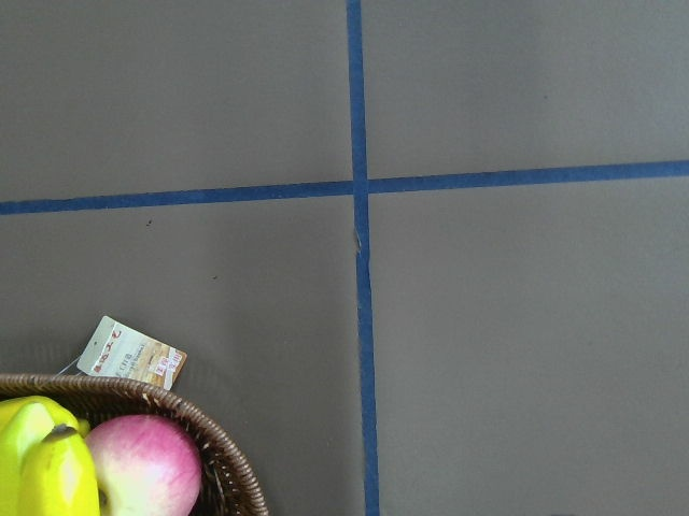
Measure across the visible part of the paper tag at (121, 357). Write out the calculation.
True size ≈ 7.3 cm
Edges: (88, 342), (175, 382)
Size in the image = √((175 − 88)² + (382 − 342)²) = 96 px
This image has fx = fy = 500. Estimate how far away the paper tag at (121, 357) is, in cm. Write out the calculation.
Distance from the camera = focal length × true size / size in the image = 500 × 7.3 / 96 = 38.0 cm
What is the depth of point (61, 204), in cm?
38.2
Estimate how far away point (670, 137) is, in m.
0.325
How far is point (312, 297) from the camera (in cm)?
35.8
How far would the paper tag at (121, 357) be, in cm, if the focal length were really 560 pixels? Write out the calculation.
Distance from the camera = focal length × true size / size in the image = 560 × 7.3 / 96 = 42.6 cm
